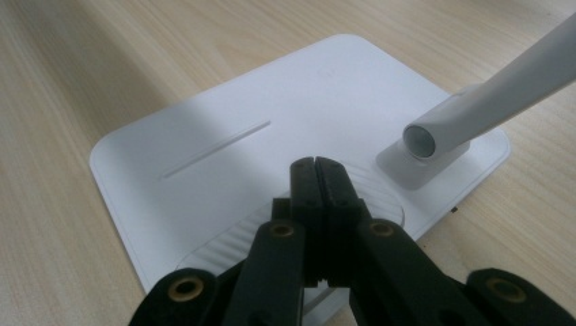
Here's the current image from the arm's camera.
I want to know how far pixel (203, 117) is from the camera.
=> 0.150 m.
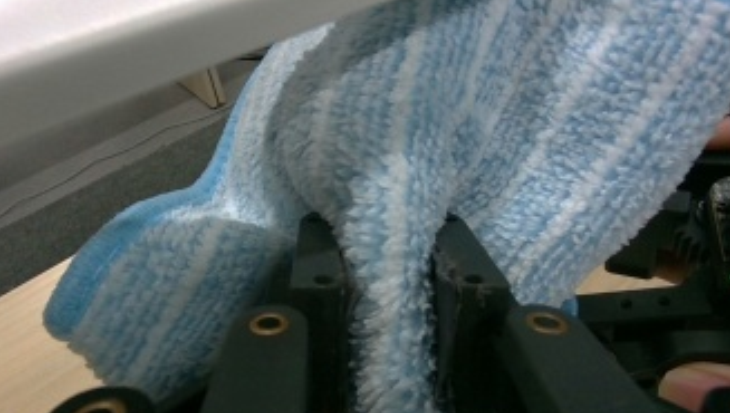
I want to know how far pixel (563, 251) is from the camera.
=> 0.099 m.
